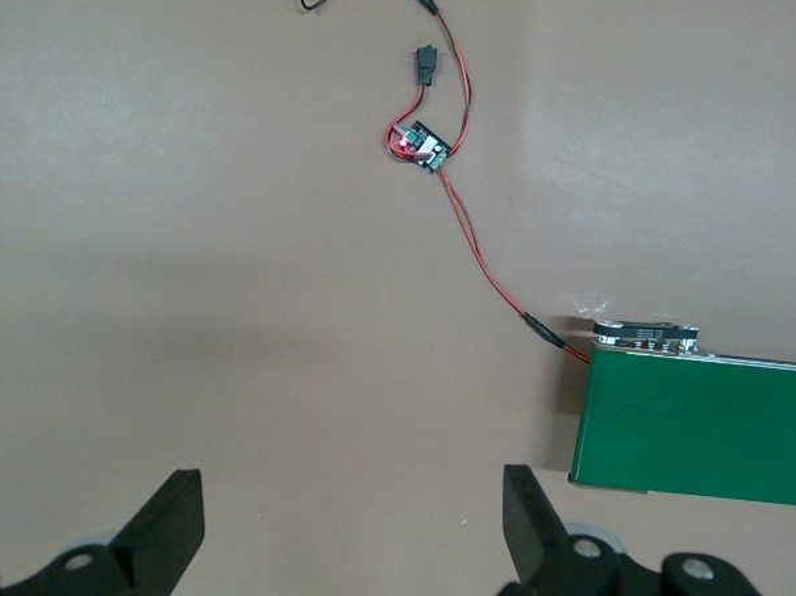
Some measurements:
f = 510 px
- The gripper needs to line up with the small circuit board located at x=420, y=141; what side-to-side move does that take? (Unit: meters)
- Right: 0.044 m
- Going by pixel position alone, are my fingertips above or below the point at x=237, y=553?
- Above
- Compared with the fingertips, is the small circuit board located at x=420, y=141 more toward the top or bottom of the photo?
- Top
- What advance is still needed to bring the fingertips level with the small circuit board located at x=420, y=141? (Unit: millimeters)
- ~397 mm
